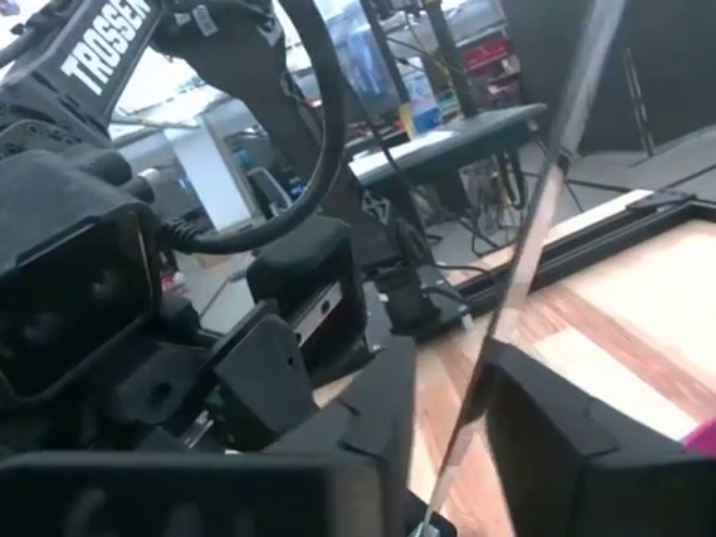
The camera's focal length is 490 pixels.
The camera is separated from point (470, 140) by 1.070 meters.
Measured point to point, point (661, 115) and point (45, 105) are 4.185 meters apart.
Taking depth into account, point (132, 44) and point (76, 27) are 0.034 meters apart.
Measured point to point, point (70, 446) and point (470, 140) are 1.046 meters apart.
Point (264, 322) lies at roughly 0.152 meters from the camera.
